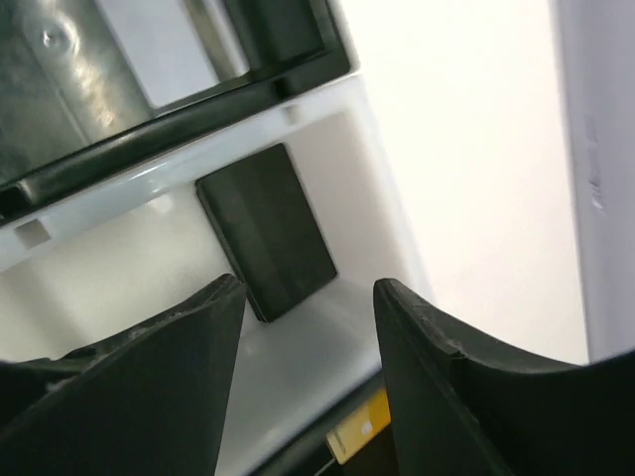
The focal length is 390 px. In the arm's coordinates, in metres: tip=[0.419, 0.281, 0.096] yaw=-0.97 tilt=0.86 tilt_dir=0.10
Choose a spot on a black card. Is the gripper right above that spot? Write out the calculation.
Black card: at (266, 231)
Going straight down, the gripper lands at: (245, 252)
Offset right in the picture ≈ 0.012 m
Offset up in the picture ≈ 0.012 m
Picture right, in the arm's axes = (cos(yaw), sin(yaw)) = (cos(-0.97), sin(-0.97)) = (0.565, -0.825)
Picture up, in the arm's axes = (-sin(yaw), cos(yaw)) = (0.825, 0.565)
Move = offset right × picture right + offset up × picture up = 0.012 × (0.565, -0.825) + 0.012 × (0.825, 0.565) = (0.017, -0.003) m
Target = tip + move = (0.419, 0.281) + (0.017, -0.003) = (0.436, 0.278) m
Distance to move = √(0.017² + (-0.003)²) = 0.017 m
Lined up (within 0.02 m)? 0.017 < 0.02, so yes
